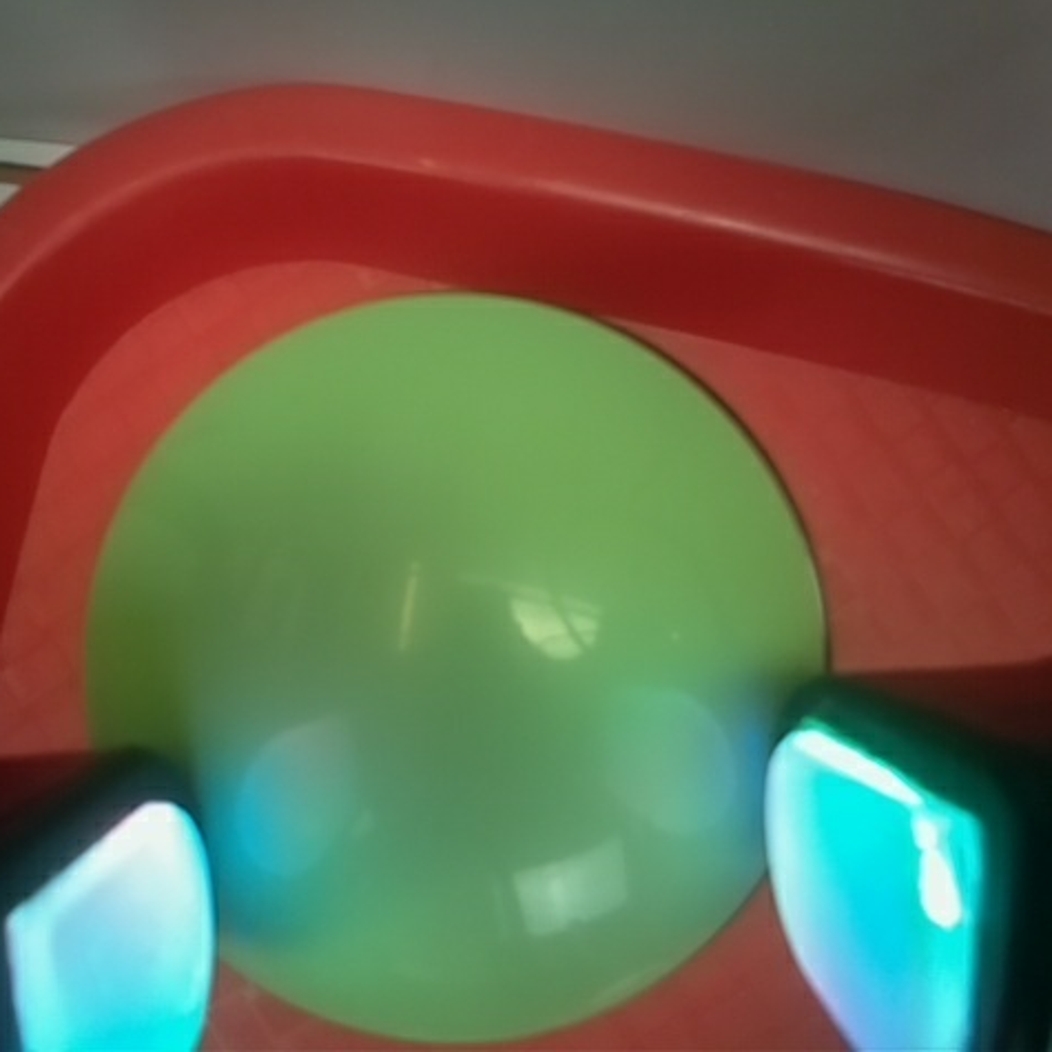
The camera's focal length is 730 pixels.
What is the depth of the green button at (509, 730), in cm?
6.6
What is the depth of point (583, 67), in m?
0.084
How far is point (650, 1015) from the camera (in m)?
0.092
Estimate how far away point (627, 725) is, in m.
0.064
